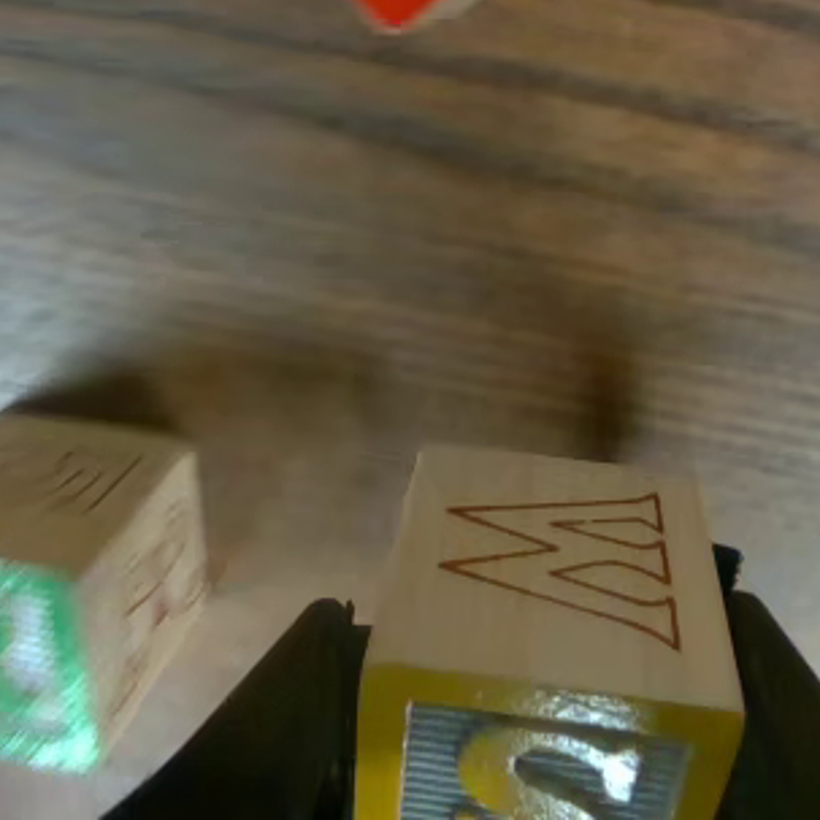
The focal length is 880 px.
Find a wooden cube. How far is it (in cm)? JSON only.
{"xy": [550, 680], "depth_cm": 7.0}
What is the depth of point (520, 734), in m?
0.071
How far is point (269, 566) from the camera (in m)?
0.130
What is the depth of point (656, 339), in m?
0.108
